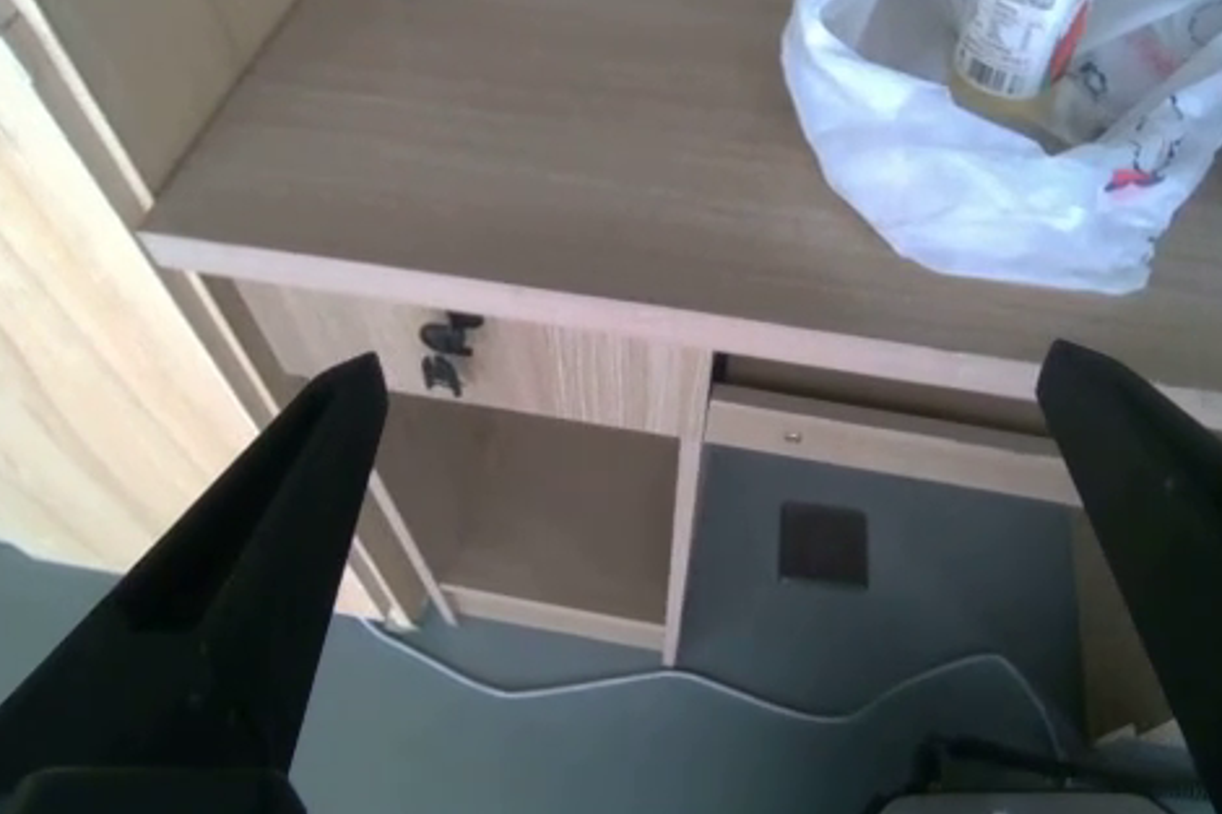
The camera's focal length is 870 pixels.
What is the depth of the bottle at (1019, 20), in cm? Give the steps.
Physical size ≈ 6.5 cm
Endpoints: (965, 5), (1078, 38)
Size in pixels = √((1078 - 965)² + (38 - 5)²) = 118 px
Depth = focal length · physical size / size in pixels = 870 · 6.5 / 118 = 47.9 cm
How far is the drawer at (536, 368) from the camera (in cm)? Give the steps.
Physical size ≈ 28.9 cm
Endpoints: (255, 322), (704, 396)
Size in pixels = √((704 - 255)² + (396 - 322)²) = 455 px
Depth = focal length · physical size / size in pixels = 870 · 28.9 / 455 = 55.3 cm
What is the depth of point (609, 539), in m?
1.01
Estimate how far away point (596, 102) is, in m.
0.53
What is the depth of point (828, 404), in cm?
53.3
